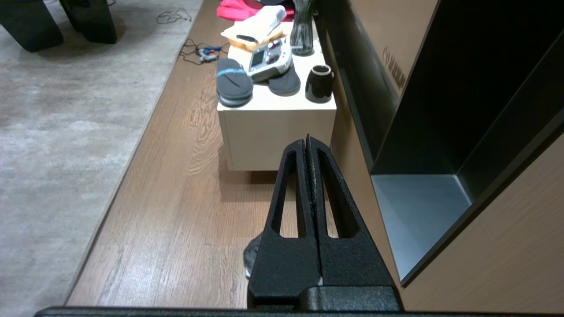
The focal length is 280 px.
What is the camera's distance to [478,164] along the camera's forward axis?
2.305 ft

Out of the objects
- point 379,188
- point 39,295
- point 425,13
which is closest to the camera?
point 425,13

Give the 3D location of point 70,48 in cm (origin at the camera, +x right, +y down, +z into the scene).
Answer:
(-146.6, -74.9, 195.0)

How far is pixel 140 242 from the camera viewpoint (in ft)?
3.300

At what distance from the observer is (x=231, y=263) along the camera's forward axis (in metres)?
0.961

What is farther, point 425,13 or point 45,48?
point 45,48

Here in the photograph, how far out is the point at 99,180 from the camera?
118.3 cm

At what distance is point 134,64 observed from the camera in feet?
5.993

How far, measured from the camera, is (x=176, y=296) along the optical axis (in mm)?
882

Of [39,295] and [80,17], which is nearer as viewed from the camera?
[39,295]

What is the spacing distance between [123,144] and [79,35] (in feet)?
4.506

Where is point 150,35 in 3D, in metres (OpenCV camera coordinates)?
(-0.978, -0.908, 2.109)

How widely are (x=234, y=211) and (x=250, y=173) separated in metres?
0.204

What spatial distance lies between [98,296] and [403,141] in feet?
3.337

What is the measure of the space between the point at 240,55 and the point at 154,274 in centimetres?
85.4

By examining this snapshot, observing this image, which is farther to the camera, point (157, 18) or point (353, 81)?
point (157, 18)

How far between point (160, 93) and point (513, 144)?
1.609 meters

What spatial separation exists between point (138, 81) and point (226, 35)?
2.737ft

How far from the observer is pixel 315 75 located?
87.7cm

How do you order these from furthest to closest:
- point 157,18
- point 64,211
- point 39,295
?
point 157,18, point 64,211, point 39,295

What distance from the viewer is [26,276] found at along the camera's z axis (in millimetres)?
906

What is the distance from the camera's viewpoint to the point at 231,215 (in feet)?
3.571

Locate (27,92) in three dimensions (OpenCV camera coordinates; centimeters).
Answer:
(-144.9, -36.4, 159.8)
